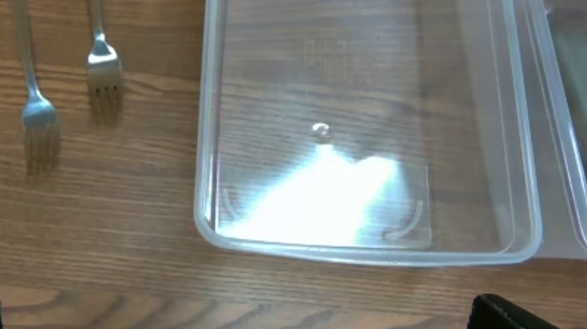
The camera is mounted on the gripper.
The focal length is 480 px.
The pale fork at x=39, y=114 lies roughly 29.3 centimeters from the fingertips.
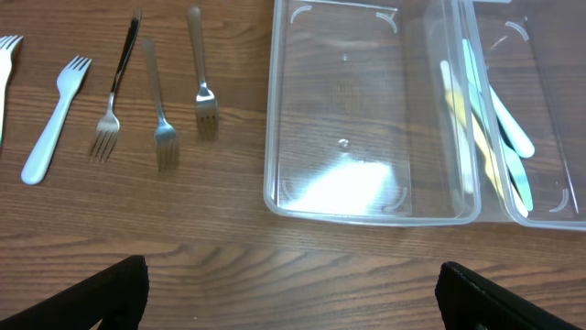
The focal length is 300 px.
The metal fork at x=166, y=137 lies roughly 29.1 centimeters from the fingertips.
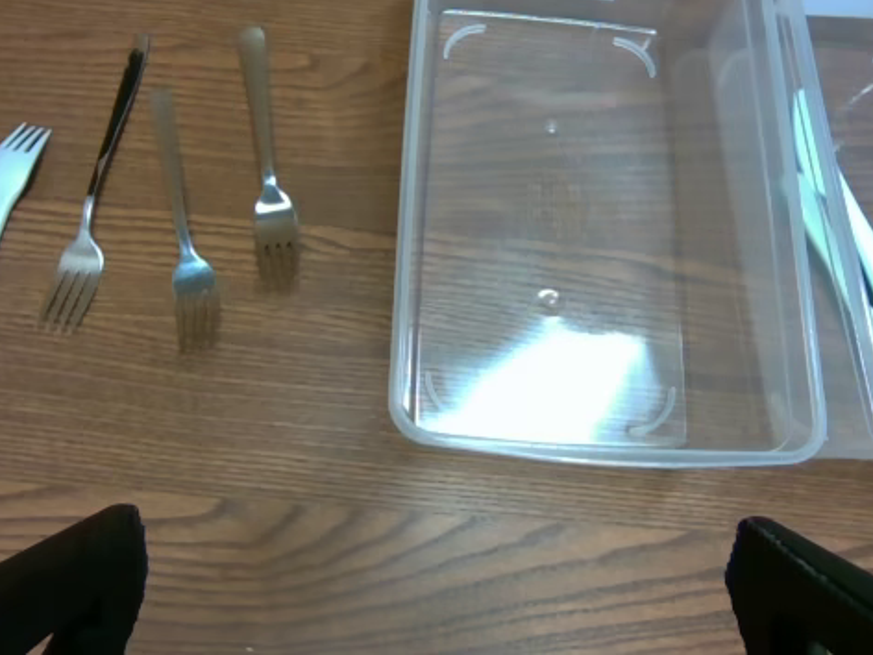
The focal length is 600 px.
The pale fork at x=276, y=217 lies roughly 29.5 centimeters from the fingertips.
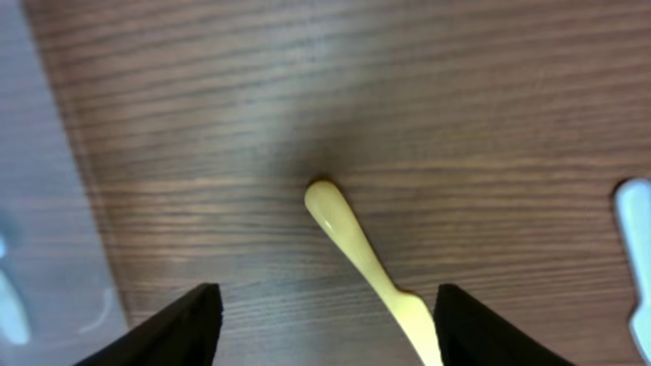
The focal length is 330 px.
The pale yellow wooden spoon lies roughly 11.5 centimeters from the fingertips.
